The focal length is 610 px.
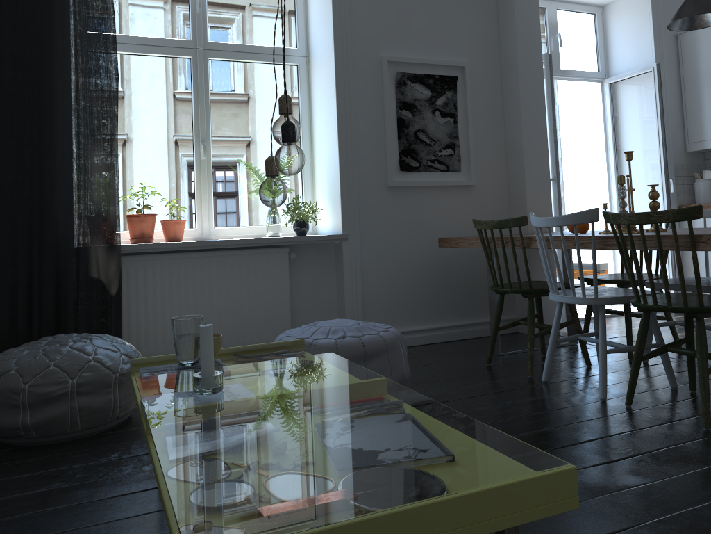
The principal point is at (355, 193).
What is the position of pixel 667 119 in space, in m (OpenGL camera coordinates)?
(2.64, 0.63, -5.18)

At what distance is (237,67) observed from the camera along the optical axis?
4278 mm

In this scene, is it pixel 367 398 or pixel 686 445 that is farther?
pixel 367 398

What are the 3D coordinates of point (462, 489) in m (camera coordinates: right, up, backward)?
(1.43, -3.97, -8.23)

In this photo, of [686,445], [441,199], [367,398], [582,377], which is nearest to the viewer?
[686,445]

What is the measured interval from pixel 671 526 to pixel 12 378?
2300mm

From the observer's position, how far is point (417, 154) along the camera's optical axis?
13.9 feet

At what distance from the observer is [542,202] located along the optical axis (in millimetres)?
4373

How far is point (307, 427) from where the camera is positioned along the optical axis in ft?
27.3

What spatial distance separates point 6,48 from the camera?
3167 mm

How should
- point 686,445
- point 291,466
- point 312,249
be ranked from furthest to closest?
point 291,466
point 312,249
point 686,445

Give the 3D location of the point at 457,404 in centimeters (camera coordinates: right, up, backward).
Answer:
(45, -93, -271)

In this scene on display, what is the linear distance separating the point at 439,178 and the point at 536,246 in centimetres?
127

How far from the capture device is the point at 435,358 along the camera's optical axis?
3.69 m

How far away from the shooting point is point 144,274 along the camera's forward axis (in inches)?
138

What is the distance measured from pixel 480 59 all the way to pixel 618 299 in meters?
2.30

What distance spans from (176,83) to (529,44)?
8.23 feet

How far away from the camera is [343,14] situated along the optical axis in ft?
13.3

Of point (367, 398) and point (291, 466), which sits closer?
point (367, 398)

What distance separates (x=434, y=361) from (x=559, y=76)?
3023mm

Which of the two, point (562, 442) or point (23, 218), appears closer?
point (562, 442)

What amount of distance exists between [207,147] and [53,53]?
1.16 metres

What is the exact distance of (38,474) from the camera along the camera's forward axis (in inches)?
83.1
